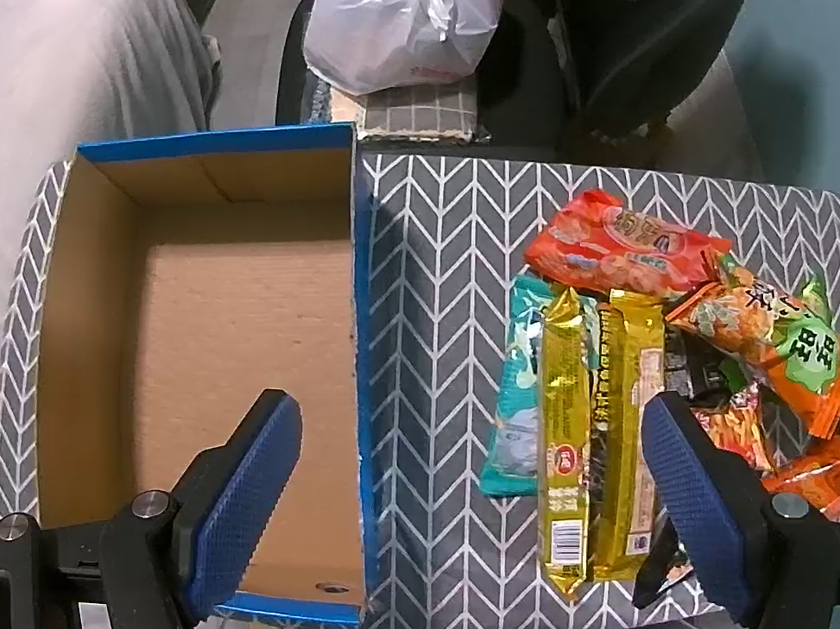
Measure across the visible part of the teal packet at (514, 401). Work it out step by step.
Actual size ≈ 16.3 cm
Edges: (507, 496), (524, 274)
Apparent size = √((524 - 507)² + (496 - 274)²) = 223 px
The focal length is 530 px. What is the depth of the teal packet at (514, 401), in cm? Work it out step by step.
Depth = focal length × actual size / apparent size = 530 × 16.3 / 223 = 38.7 cm
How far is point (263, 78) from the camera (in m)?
1.255
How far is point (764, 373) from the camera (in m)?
0.335
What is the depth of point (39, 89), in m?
0.708
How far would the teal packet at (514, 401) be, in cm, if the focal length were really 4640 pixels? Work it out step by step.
Depth = focal length × actual size / apparent size = 4640 × 16.3 / 223 = 339.2 cm
